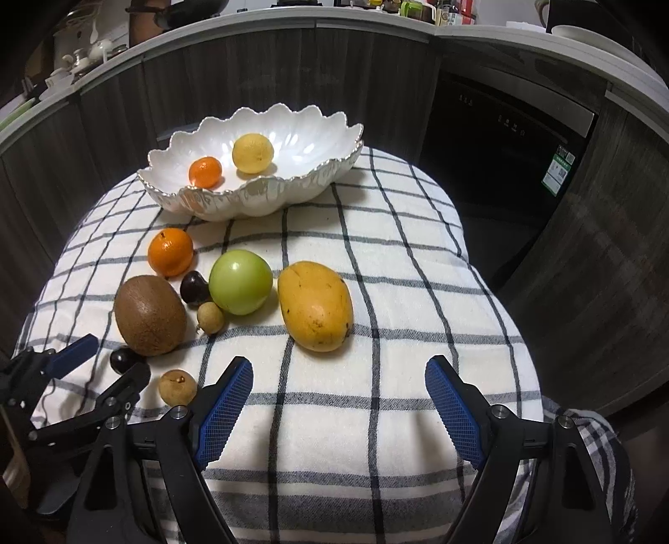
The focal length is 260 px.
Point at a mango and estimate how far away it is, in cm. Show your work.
Location: (314, 299)
Edge pixels: (281, 313), (350, 298)
Span in the image = sqrt((350 - 281)^2 + (313 - 298)^2) = 71 px
Actual span ≈ 4.6 cm
Depth = focal length * actual span / span in the image = 260 * 4.6 / 71 = 16.8 cm
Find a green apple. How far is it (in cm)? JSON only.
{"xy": [240, 276], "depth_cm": 16.6}
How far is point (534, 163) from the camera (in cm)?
33.4
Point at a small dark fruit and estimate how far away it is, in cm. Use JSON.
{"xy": [193, 289], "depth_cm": 18.1}
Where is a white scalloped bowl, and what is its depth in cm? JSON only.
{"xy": [317, 148], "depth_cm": 33.8}
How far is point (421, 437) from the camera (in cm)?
14.2
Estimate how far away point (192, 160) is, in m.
0.31
